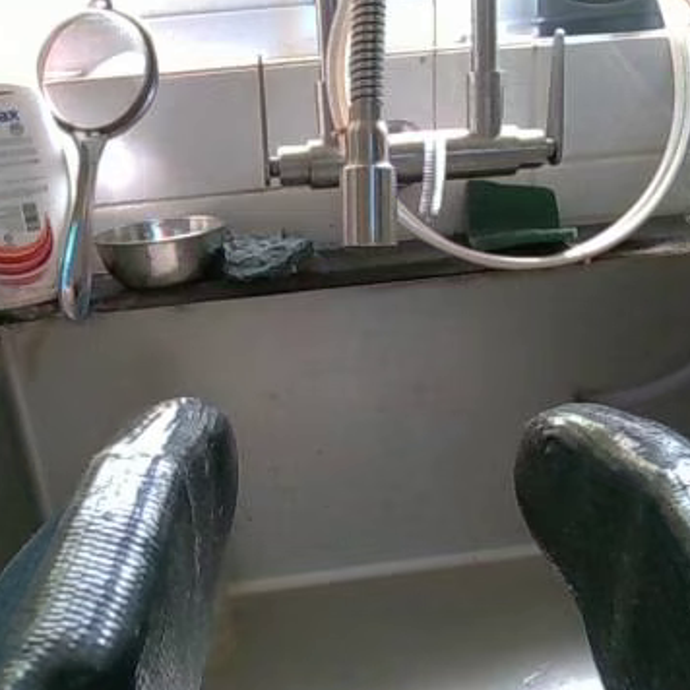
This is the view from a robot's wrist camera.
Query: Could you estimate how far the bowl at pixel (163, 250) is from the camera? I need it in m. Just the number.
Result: 0.476
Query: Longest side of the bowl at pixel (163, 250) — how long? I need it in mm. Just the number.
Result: 76
